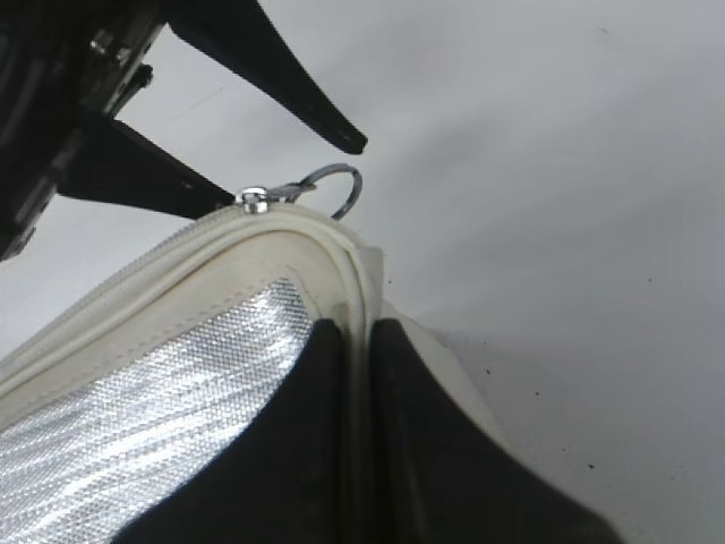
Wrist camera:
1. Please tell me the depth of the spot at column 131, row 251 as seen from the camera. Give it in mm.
292 mm
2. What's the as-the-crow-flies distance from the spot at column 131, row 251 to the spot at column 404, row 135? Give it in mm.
154 mm
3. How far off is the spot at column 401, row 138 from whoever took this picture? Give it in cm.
25.6 cm
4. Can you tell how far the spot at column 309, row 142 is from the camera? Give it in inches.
10.8 in
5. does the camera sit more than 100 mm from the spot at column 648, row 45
yes
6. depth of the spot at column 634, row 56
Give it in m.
0.229 m
